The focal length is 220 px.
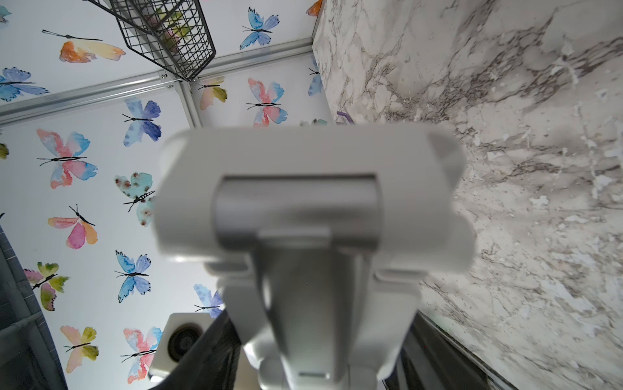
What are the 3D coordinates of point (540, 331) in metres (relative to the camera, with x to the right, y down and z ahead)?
(0.268, 0.152, 0.257)

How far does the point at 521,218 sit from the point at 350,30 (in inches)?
16.13

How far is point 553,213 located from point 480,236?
0.306 feet

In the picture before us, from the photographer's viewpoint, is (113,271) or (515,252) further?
(113,271)

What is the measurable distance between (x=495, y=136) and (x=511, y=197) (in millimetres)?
66

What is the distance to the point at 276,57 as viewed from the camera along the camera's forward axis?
2.153 ft

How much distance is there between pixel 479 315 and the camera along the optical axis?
0.340m

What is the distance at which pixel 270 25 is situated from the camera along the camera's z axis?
56.9cm

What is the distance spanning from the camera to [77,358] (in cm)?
60.8

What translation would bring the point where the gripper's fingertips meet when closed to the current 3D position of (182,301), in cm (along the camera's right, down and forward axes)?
(-39.5, 25.3, 56.2)

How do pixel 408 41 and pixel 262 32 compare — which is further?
pixel 262 32

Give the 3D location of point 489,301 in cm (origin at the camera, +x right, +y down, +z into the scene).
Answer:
(25.4, 14.5, 31.3)

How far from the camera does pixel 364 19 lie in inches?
15.01

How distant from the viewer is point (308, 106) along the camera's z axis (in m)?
0.710

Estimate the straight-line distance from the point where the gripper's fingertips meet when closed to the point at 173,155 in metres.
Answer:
0.081

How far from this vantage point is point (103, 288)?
2.032 feet

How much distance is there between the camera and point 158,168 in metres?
0.632

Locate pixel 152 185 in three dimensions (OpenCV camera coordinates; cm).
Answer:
(-46.5, -2.2, 63.1)

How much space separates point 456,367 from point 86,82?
0.826 meters

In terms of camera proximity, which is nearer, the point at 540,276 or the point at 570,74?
the point at 570,74

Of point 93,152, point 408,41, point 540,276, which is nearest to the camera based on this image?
point 540,276

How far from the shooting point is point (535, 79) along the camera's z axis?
191 millimetres

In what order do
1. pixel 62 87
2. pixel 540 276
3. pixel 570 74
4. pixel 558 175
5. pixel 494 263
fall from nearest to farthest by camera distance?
pixel 570 74 < pixel 558 175 < pixel 540 276 < pixel 494 263 < pixel 62 87

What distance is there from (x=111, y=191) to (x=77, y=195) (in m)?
0.081

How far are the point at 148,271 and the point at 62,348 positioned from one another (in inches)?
11.12

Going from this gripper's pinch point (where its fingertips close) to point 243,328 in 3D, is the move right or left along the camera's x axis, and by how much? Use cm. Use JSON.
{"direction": "left", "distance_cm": 2.3}

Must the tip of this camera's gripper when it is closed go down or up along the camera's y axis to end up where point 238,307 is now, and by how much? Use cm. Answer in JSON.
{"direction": "up", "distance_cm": 1.9}
